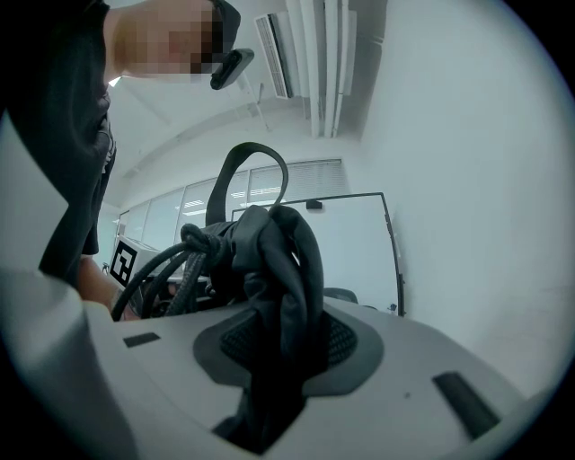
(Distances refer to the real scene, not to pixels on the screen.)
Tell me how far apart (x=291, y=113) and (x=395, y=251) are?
91.26 inches

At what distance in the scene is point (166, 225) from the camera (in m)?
1.63

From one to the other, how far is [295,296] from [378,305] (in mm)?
968

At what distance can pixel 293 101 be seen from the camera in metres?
1.72

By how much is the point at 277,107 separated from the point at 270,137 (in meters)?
0.76

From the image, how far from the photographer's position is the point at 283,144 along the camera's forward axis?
162.2cm

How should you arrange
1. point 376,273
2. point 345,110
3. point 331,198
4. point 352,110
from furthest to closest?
point 345,110 → point 352,110 → point 331,198 → point 376,273

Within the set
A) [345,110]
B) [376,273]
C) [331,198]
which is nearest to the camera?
[376,273]

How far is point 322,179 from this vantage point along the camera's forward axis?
1428 mm

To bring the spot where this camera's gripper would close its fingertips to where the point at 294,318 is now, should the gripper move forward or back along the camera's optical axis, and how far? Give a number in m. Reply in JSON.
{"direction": "back", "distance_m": 0.034}

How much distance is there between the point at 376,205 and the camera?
0.88m

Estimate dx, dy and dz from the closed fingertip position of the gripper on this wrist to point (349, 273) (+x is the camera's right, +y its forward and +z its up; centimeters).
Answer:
(38.3, 70.6, -24.1)

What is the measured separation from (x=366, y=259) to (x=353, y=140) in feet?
4.99

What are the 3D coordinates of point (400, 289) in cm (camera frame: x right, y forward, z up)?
(71.8, 70.2, -40.5)

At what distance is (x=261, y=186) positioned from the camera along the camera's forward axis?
1533 millimetres

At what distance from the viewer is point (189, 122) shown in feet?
5.38

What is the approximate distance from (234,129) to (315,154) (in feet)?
4.99

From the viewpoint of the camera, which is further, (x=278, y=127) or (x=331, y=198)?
(x=278, y=127)

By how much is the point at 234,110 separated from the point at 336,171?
2010 mm

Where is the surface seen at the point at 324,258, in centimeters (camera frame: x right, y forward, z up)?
(22.4, 86.9, -20.0)

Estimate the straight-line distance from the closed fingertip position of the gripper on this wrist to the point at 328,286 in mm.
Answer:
818

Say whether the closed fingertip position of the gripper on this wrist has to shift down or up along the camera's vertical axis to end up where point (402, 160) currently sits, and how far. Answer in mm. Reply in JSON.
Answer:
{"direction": "up", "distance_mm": 541}

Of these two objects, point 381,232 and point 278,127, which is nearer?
point 381,232

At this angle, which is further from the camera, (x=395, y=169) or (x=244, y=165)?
(x=244, y=165)

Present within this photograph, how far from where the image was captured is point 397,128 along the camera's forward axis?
70.7cm

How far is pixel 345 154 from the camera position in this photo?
144.1 cm

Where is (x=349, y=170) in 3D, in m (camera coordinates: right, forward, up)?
(0.651, 1.383, 0.647)
